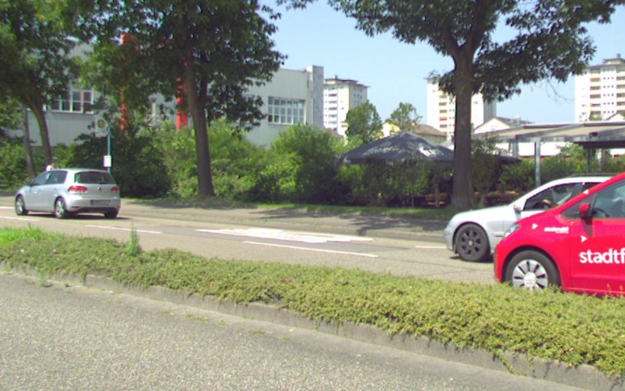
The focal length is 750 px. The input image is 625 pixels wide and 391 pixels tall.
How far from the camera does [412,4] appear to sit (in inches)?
791

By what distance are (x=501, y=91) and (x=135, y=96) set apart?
15.2 m

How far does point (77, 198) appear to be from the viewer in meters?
21.3

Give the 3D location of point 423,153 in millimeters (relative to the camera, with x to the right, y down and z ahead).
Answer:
(4206, -1519, 27939)

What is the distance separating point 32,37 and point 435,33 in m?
24.4

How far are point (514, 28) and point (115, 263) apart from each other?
14176 millimetres

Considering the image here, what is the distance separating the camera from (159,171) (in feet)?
135

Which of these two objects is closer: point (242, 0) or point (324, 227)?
point (324, 227)

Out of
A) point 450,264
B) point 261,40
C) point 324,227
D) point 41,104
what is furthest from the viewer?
point 41,104

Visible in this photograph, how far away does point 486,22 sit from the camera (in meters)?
19.8

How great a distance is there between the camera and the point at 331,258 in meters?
12.2

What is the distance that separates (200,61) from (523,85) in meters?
12.9

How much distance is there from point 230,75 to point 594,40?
40.6 feet

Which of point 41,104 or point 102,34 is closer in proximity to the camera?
point 102,34

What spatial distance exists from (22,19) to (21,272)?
31109 mm

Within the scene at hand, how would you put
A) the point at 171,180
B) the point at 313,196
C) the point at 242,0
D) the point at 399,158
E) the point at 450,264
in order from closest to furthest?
the point at 450,264 < the point at 399,158 < the point at 242,0 < the point at 313,196 < the point at 171,180

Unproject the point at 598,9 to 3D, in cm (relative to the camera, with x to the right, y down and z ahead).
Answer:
(708, -445, 1777)

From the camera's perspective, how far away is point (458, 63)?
20162 millimetres

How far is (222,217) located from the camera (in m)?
22.8

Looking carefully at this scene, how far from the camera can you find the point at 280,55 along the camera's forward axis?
99.0 feet

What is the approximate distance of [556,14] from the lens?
62.1ft

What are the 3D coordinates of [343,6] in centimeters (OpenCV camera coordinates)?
(105, -621, 2489)

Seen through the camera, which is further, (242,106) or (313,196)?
(313,196)
